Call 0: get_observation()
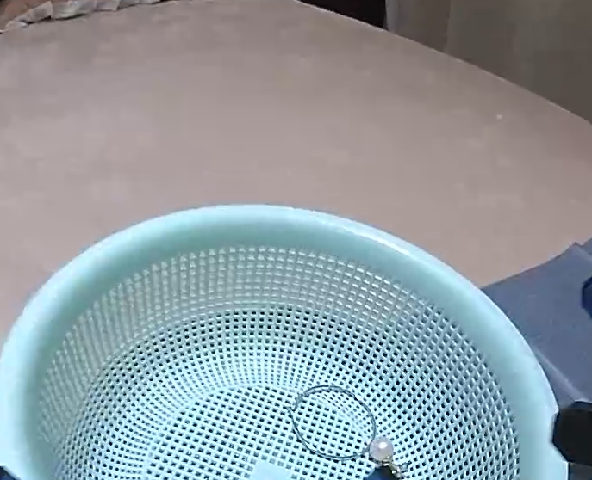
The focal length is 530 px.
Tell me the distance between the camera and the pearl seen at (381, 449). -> ~9.2 in
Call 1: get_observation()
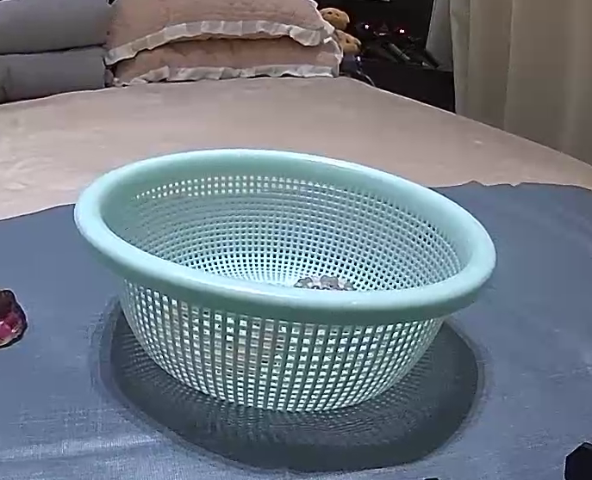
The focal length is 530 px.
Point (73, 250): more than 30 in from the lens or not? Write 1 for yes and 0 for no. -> 0
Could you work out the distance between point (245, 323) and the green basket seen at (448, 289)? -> ~3.0 in
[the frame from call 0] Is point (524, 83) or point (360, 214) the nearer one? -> Point (360, 214)
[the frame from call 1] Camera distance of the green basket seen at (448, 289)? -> ~7.6 in
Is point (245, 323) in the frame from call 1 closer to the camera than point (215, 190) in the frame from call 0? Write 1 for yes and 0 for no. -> 1
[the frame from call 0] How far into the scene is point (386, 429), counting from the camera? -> ~9.7 in
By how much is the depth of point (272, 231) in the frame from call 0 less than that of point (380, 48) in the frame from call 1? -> 60.6 in
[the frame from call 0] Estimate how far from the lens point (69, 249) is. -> ~13.2 in
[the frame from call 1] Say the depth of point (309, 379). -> ~8.1 in
